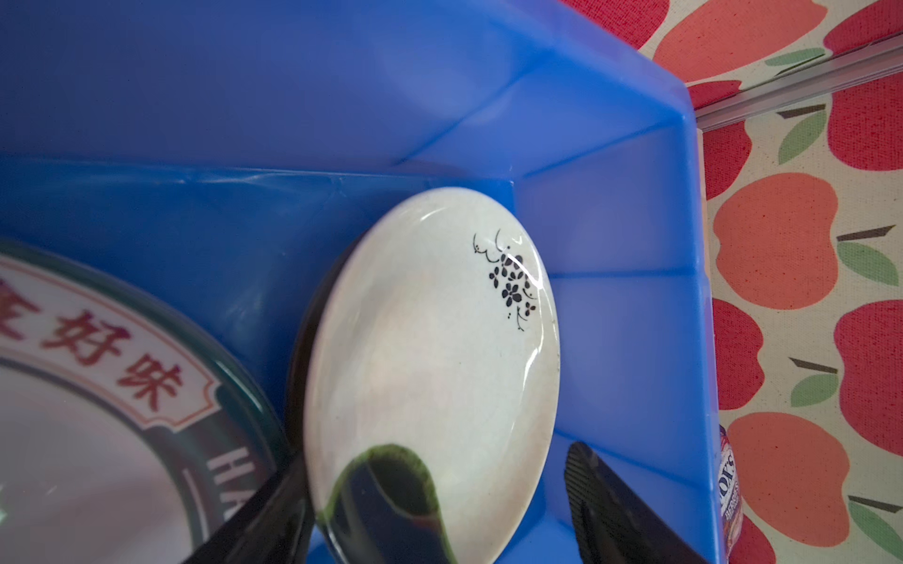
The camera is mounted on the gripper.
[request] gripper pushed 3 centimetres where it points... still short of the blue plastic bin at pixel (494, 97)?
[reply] Yes
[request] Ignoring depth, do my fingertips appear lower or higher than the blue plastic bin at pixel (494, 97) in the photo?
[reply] Lower
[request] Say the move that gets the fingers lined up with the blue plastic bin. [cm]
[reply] right by 1.6 / up by 9.0
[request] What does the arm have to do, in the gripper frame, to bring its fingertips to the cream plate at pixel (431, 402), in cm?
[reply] left by 0.5 / down by 2.1 / forward by 3.9
